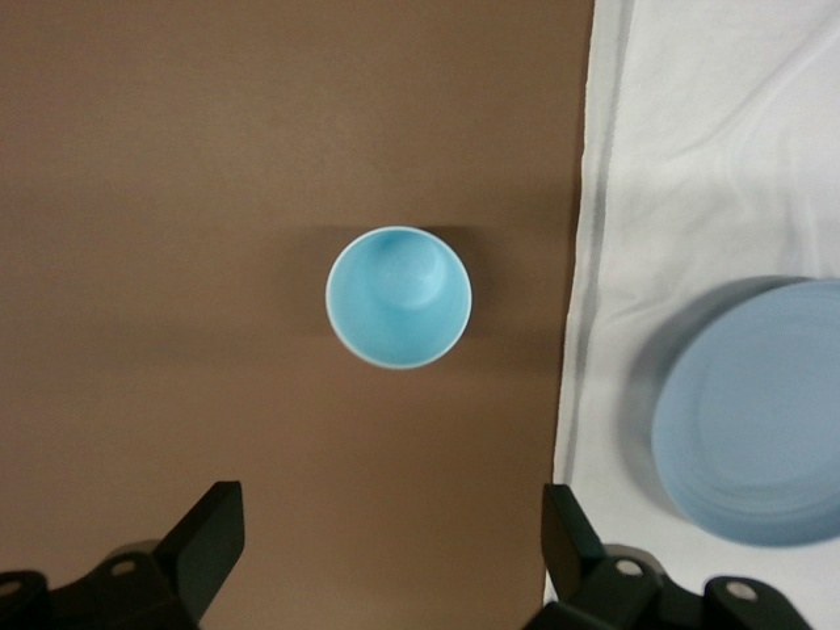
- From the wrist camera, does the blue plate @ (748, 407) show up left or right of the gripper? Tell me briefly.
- Should be right.
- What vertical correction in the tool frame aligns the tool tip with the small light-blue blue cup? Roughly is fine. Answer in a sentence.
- It's 0.07 m up.
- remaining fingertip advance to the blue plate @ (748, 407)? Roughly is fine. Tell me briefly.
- 0.19 m or so.
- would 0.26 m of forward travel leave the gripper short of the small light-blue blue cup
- no
